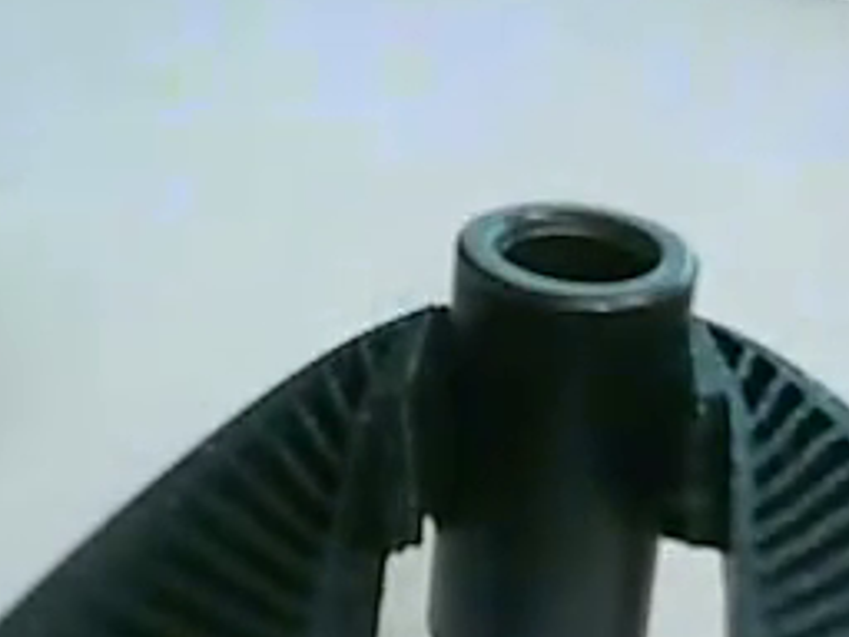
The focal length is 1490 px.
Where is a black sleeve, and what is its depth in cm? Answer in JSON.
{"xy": [562, 549], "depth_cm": 12.2}
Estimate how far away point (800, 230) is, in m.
0.394
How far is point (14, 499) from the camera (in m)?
0.318
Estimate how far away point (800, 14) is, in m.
0.506
